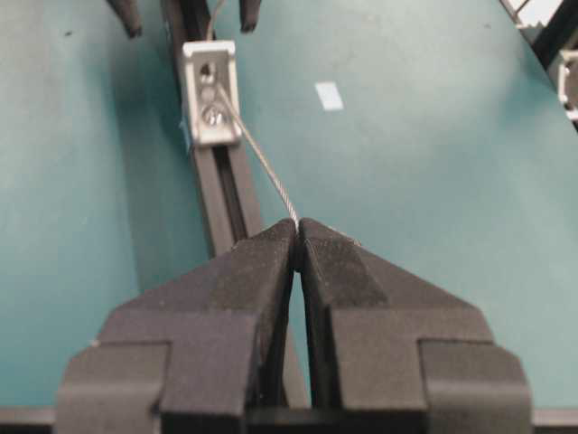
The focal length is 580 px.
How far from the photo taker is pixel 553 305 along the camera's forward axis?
0.250 metres

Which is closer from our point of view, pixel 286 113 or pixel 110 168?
pixel 110 168

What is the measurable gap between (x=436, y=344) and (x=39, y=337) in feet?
0.578

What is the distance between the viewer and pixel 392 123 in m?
0.292

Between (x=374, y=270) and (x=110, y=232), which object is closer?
(x=374, y=270)

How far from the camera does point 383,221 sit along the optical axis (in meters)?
0.260

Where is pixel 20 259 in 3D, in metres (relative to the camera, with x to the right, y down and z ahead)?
(-0.102, 0.018, 0.225)

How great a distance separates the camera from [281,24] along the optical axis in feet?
1.051

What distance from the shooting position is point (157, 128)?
26.8 cm

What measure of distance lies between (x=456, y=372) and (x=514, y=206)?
0.226 metres

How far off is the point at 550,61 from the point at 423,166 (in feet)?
0.368

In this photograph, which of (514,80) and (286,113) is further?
(514,80)

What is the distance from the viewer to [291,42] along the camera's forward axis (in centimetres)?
31.4

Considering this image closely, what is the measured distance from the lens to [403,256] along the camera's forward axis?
0.827ft

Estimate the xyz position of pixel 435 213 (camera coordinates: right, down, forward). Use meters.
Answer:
(0.073, 0.000, 0.267)

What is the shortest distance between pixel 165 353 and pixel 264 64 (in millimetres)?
248

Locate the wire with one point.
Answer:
(263, 163)

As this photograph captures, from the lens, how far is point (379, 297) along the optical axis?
0.299 feet
